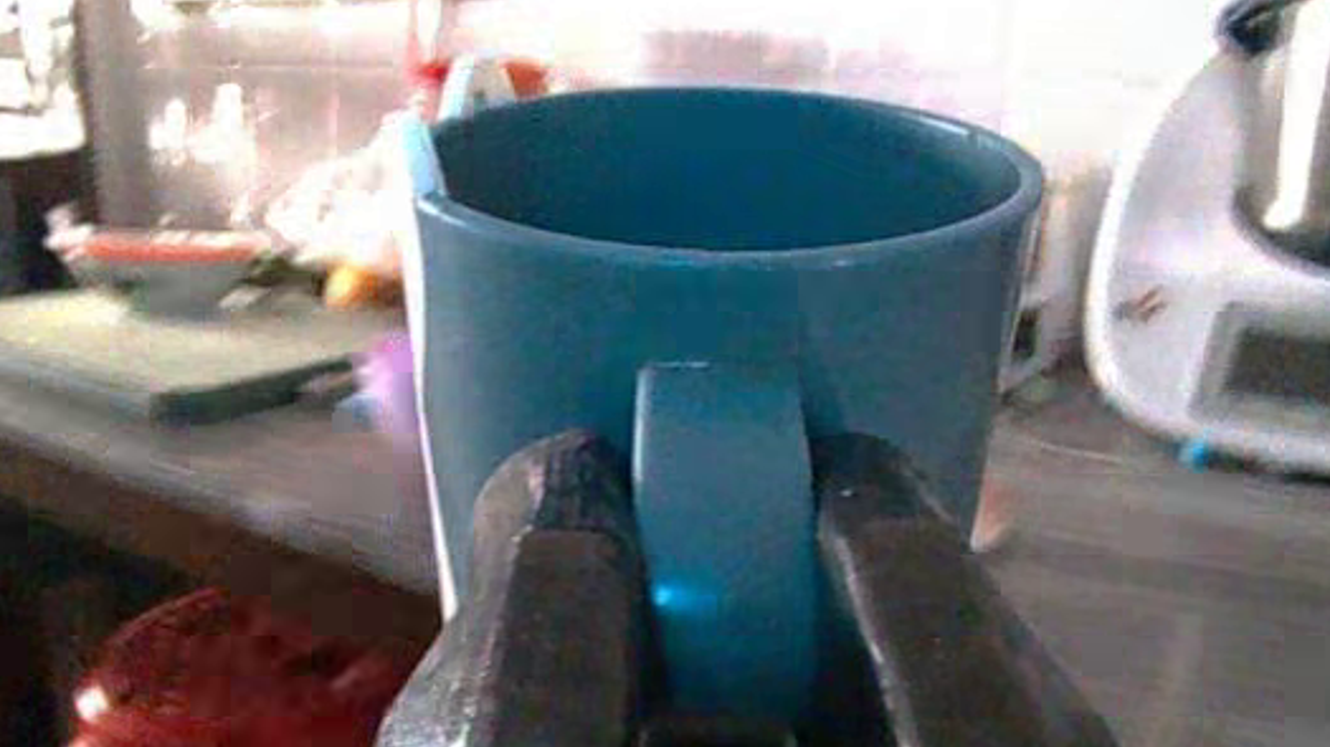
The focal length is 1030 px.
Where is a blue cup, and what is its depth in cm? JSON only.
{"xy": [713, 279], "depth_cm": 9.0}
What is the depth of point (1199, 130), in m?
0.671
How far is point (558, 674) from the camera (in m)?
0.061
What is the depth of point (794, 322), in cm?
9.3
